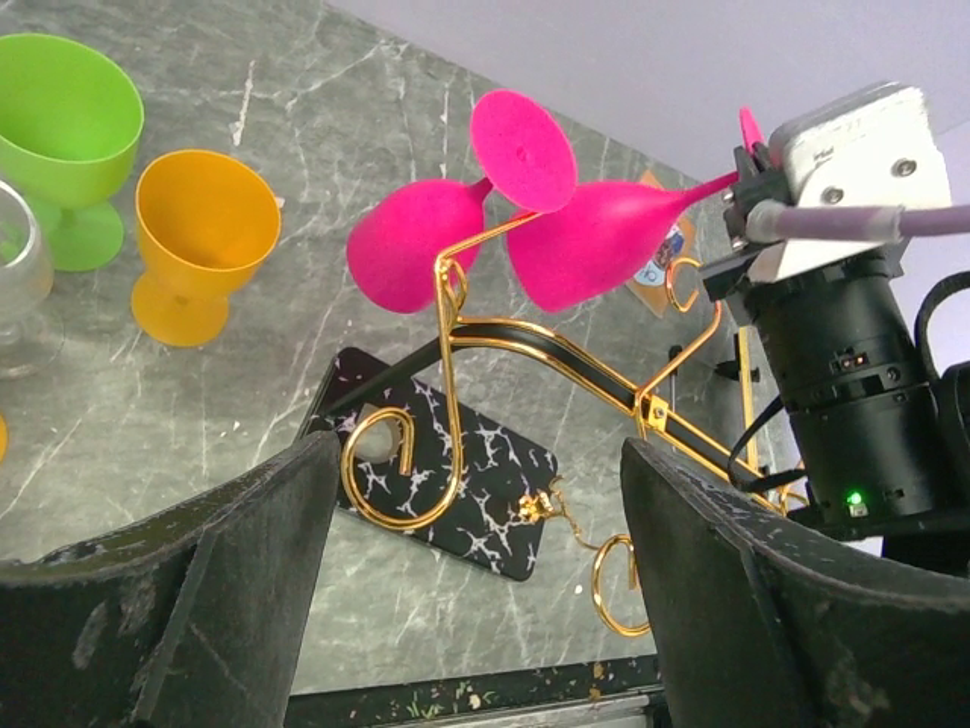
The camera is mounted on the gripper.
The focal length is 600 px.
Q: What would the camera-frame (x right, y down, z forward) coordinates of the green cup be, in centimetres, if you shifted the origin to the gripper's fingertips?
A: -26.8, -18.4, 23.1
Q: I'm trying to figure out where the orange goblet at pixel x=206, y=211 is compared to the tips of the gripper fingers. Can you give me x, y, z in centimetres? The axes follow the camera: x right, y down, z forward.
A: -19.4, -12.8, 26.1
